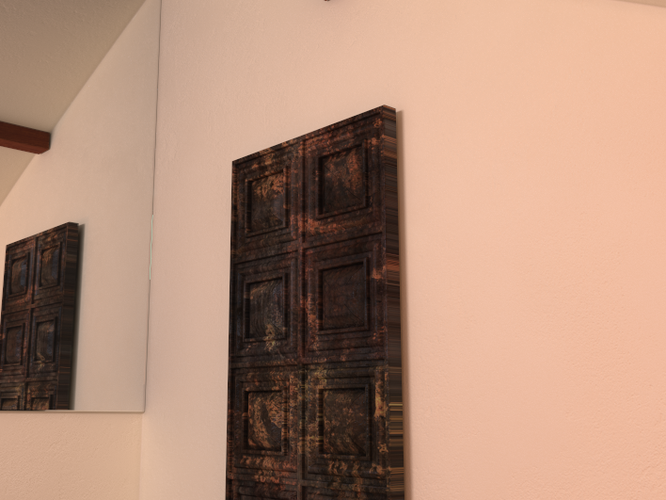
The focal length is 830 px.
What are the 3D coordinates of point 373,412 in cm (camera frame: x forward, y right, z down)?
(203, 10, 40)

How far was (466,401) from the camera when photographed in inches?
74.8

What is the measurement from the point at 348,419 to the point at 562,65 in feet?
3.16

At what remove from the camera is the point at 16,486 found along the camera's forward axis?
2530mm

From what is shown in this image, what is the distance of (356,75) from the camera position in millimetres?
2352

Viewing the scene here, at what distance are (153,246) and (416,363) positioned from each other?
132cm

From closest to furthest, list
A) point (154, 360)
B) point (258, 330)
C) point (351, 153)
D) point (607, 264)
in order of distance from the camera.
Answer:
1. point (607, 264)
2. point (351, 153)
3. point (258, 330)
4. point (154, 360)

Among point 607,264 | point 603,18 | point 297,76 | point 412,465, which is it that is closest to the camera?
point 607,264

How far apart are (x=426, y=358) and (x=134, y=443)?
130cm

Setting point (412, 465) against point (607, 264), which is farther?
point (412, 465)

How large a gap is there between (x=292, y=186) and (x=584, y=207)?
886mm

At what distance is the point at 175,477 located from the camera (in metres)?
2.69

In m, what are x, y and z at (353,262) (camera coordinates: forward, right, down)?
(2.14, 0.05, 0.03)

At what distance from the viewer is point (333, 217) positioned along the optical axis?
7.34 feet

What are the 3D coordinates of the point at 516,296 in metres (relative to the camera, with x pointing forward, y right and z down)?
(1.85, 0.40, 0.10)

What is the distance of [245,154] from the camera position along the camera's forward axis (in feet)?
8.76

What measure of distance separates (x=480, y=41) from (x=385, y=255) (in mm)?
563

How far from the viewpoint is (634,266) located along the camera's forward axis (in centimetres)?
166

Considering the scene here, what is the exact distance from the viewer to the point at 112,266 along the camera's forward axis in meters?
2.87

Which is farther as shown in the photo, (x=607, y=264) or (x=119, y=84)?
(x=119, y=84)

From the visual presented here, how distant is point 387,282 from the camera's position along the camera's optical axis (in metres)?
2.04

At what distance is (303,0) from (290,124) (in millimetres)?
399
